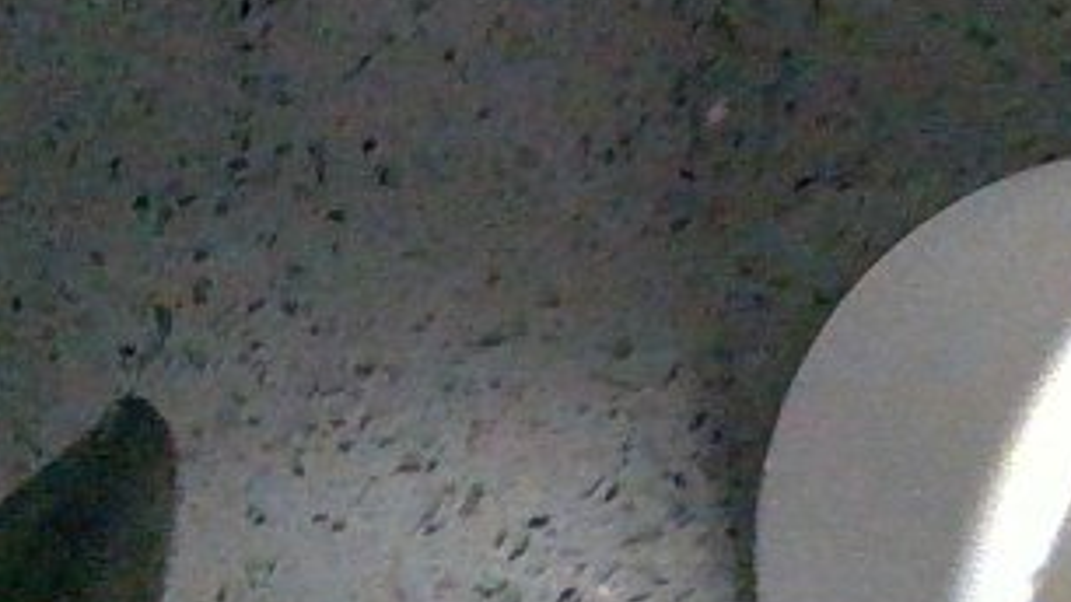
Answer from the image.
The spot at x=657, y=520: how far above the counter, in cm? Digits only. 0.0
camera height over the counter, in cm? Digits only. 16.0
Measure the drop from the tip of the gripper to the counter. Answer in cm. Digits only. 5.7
